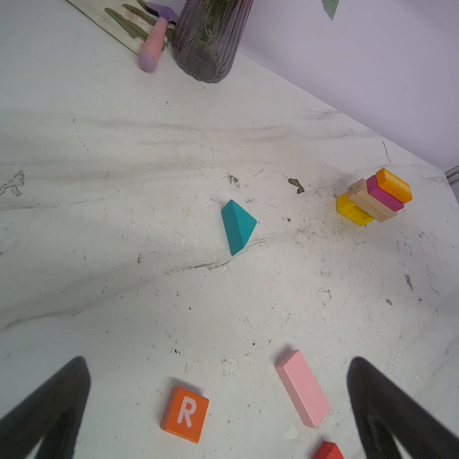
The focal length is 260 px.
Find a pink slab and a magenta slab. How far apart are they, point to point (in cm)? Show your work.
Pink slab: pixel (300, 381), depth ≈ 26.5 cm
Magenta slab: pixel (389, 201), depth ≈ 39.8 cm
Offset across the image ≈ 25.6 cm
Depth offset = 39.8 - 26.5 = 13.3 cm
Total distance = sqrt(offset across the image^2 + depth offset^2) = sqrt(25.6^2 + 13.3^2) = 28.8 cm
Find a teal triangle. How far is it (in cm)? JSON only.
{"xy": [239, 222], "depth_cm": 29.9}
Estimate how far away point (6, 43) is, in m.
0.297
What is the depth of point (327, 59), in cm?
54.7
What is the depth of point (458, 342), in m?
0.441
